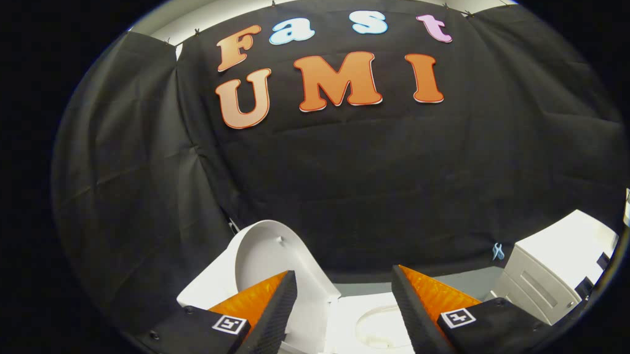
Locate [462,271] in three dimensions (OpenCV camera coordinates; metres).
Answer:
(0.934, 0.688, 0.894)

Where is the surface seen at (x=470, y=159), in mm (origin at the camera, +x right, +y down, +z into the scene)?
(808, -127, 831)

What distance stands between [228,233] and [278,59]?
45.77 inches

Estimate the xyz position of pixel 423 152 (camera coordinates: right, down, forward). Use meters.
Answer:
(0.523, -0.147, 0.878)

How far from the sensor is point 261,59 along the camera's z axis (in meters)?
0.908

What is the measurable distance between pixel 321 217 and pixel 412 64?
3.522 feet

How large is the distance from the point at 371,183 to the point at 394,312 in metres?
0.681

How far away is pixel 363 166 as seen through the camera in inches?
37.40

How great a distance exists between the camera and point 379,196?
0.975 meters

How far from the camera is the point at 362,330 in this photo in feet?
1.482

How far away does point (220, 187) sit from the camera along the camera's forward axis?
1.117 meters

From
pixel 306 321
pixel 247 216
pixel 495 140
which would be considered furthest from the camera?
pixel 247 216

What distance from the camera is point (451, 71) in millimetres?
771

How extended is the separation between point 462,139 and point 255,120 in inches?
42.77

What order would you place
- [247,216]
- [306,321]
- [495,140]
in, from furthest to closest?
[247,216], [495,140], [306,321]

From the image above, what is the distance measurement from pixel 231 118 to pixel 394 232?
1163 millimetres

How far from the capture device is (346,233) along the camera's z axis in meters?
1.074

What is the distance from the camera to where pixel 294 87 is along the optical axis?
0.916 metres

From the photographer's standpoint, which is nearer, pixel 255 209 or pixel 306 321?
pixel 306 321

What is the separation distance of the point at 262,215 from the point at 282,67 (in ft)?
3.153

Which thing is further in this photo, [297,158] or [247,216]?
[247,216]

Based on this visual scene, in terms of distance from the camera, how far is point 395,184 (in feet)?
3.086

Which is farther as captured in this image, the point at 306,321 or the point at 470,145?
the point at 470,145
